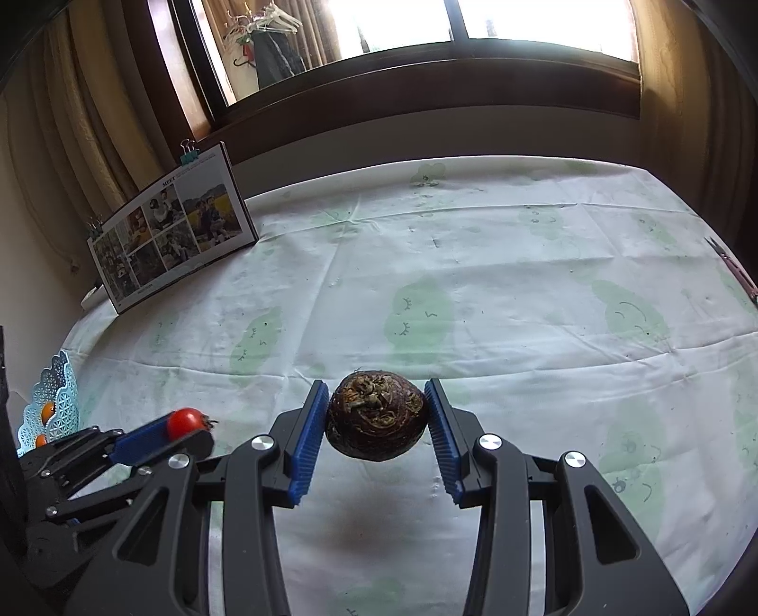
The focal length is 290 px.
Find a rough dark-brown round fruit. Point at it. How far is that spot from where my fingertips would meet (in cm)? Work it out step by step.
Where the fingertips would meet: pixel (379, 393), depth ≈ 12.9 cm
Rough dark-brown round fruit: pixel (377, 420), depth ≈ 10.1 cm
Forward = object depth − fingertip depth = 10.1 − 12.9 = -2.8 cm
Right of the fingertips ≈ -0.1 cm
Down from the fingertips ≈ 0.2 cm
Straight-line distance = √(forward² + right² + down²) = √((-2.8)² + (-0.1)² + 0.2²) = 2.8 cm
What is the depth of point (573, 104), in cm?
41.1
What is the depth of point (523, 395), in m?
0.132
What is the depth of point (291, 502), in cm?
6.2
